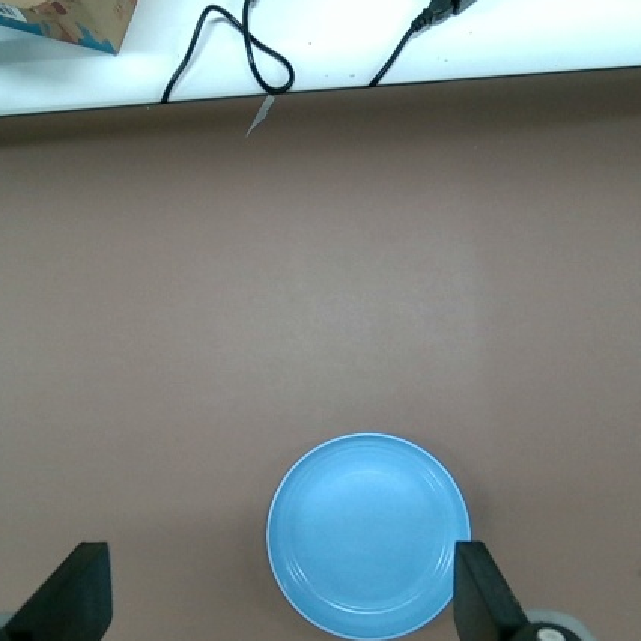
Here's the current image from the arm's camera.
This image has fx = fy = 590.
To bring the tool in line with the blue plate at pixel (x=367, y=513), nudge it right.
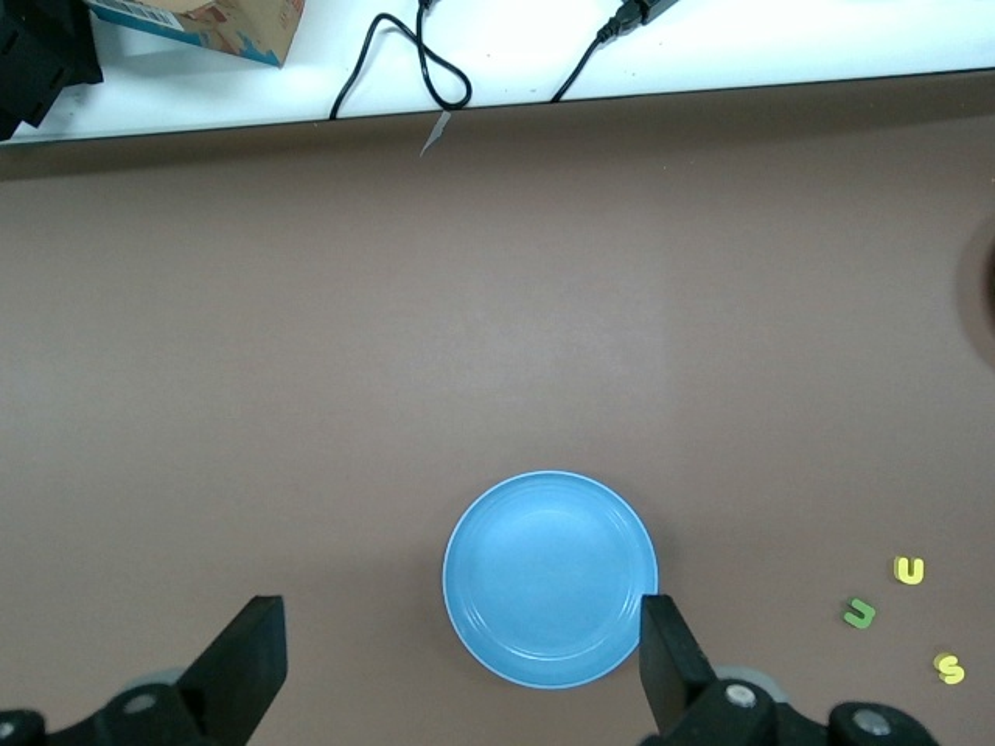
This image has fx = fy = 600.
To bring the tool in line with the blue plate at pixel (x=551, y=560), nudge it right.
